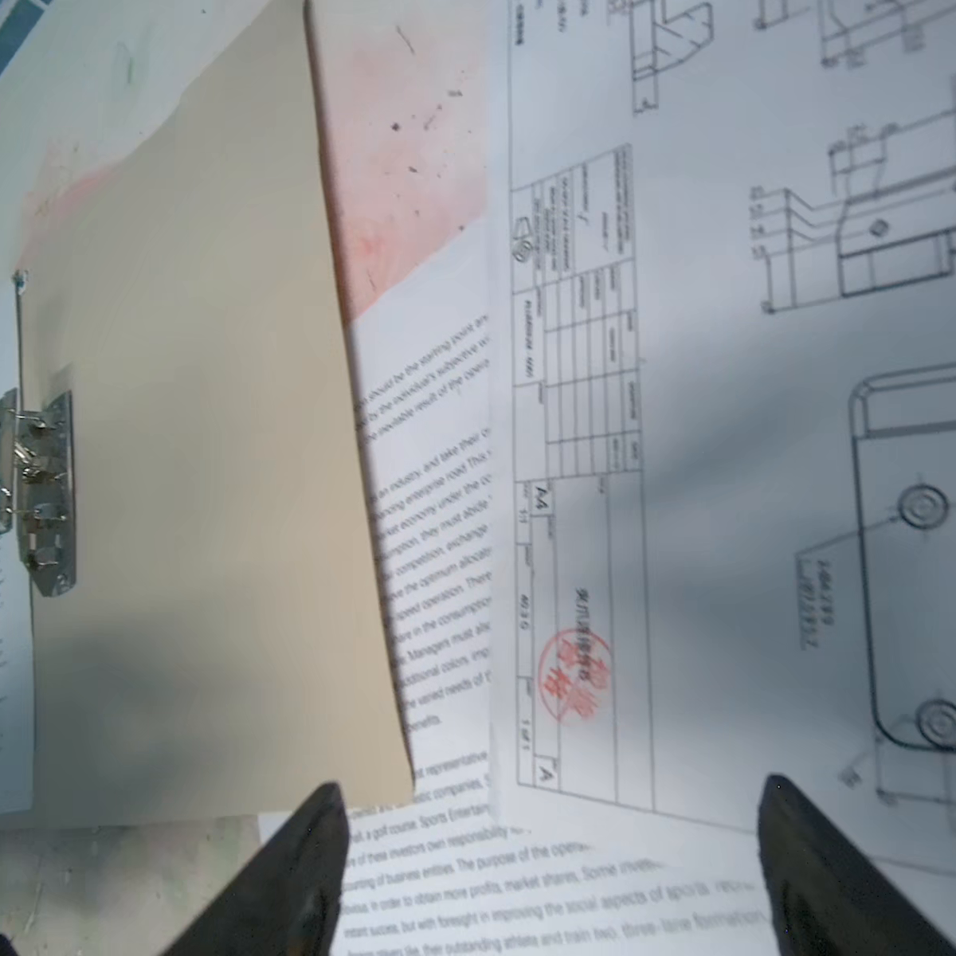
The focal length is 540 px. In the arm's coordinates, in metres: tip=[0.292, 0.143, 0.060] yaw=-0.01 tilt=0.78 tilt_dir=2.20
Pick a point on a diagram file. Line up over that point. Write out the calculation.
Diagram file: pixel (926, 415)
Spot straight below the gripper: (630, 733)
Error right in the picture ≈ 0.067 m
Error up in the picture ≈ 0.068 m
Picture right, in the arm's axes = (cos(yaw), sin(yaw)) = (cos(-0.01), sin(-0.01)) = (1.000, -0.010)
Picture up, in the arm's axes = (-sin(yaw), cos(yaw)) = (0.010, 1.000)
Move = error right × picture right + error up × picture up = 0.067 × (1.000, -0.010) + 0.068 × (0.010, 1.000) = (0.068, 0.067) m
Target = tip + move = (0.292, 0.143) + (0.068, 0.067) = (0.360, 0.210) m
Length of the move = √(0.068² + 0.067²) = 0.095 m
Already lined up (within 0.02 m)? 0.095 ≥ 0.02, so no
